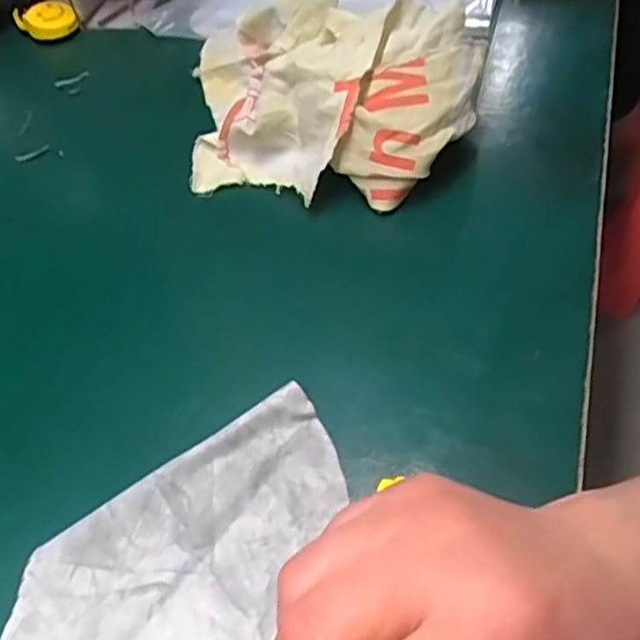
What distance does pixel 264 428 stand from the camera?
28.5cm

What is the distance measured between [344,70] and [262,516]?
9.45 inches

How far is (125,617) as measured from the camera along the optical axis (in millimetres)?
242

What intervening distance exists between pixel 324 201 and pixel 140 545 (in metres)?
0.220

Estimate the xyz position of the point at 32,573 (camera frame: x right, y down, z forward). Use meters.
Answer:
(-0.110, 0.097, 0.255)

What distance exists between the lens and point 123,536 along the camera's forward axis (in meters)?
0.262

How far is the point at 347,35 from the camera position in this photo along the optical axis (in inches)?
15.09

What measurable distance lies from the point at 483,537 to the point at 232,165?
29.9 cm

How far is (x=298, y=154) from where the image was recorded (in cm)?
39.4

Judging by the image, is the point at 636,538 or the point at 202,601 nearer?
the point at 636,538

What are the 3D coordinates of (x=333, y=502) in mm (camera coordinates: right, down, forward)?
(5, 72, 265)

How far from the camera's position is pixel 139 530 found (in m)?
0.263

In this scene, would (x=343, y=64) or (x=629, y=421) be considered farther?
(x=629, y=421)

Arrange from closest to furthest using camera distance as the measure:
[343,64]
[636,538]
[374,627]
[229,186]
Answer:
[374,627] → [636,538] → [343,64] → [229,186]

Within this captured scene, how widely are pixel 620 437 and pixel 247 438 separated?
1367 millimetres

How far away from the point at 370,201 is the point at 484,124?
10.2 centimetres

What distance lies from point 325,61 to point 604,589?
30.0 centimetres

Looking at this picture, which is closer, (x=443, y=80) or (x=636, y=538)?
(x=636, y=538)

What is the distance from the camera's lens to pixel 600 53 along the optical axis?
48.3cm

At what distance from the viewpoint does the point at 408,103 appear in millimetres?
362

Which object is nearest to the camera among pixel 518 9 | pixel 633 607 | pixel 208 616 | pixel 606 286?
pixel 633 607

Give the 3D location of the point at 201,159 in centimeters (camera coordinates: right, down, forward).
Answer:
(-7.5, -10.1, 41.8)

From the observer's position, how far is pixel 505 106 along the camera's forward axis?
0.434 meters
